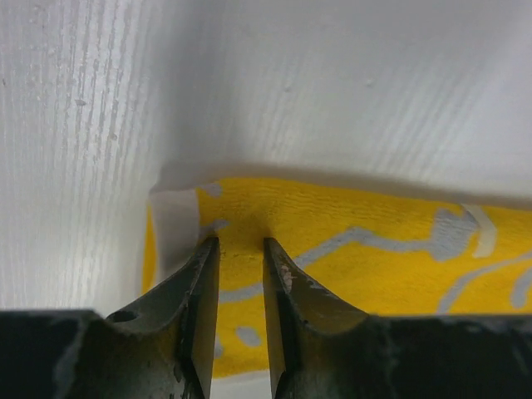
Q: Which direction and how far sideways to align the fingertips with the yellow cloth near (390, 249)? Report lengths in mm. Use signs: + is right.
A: 70
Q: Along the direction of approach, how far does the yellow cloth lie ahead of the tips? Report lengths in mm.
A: 7
